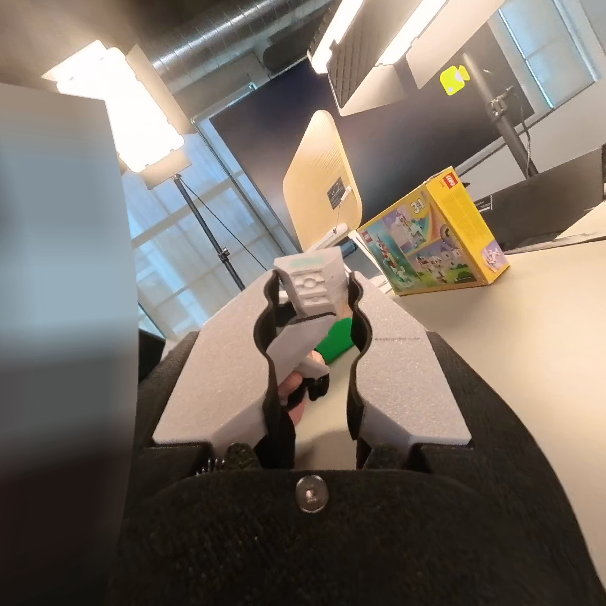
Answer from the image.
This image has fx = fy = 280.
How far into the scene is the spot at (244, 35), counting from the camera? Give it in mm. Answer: The depth is 2232 millimeters.
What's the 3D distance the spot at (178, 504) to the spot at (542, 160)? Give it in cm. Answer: The distance is about 459.5 centimeters.
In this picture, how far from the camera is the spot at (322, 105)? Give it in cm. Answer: Looks like 153.5 centimeters.
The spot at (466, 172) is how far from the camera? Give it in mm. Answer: Maybe 3050 millimeters.
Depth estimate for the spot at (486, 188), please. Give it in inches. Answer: The spot at (486, 188) sits about 121.3 inches away.
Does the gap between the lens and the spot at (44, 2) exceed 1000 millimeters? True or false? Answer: True.
